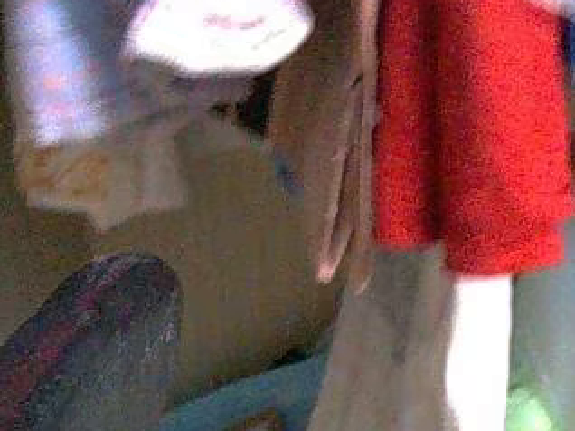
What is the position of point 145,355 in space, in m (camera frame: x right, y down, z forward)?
(-0.017, 0.017, 0.089)

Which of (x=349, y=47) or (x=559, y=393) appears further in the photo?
(x=559, y=393)

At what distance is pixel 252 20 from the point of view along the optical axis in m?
0.17

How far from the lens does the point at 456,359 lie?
10.84 inches

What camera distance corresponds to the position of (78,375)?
71 mm

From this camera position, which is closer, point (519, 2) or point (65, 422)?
point (65, 422)

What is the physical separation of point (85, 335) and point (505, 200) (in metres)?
0.11

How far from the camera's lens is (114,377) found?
78 mm

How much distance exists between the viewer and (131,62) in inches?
6.76

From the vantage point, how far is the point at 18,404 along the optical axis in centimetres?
6.6

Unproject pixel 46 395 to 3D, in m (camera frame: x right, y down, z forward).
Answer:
(-0.021, 0.016, 0.067)

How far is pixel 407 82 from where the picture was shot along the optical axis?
171mm

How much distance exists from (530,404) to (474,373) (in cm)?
18.1

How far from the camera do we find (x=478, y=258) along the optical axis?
0.17 metres

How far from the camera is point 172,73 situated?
0.563ft

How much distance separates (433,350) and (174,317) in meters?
0.21

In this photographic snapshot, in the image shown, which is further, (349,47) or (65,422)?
(349,47)

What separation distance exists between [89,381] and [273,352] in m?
0.77

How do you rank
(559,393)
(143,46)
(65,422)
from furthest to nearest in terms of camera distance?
1. (559,393)
2. (143,46)
3. (65,422)

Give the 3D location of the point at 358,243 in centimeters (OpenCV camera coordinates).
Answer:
(1.9, 0.8, 19.4)

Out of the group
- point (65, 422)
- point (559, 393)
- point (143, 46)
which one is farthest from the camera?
point (559, 393)

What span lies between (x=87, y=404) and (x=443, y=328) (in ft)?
0.75
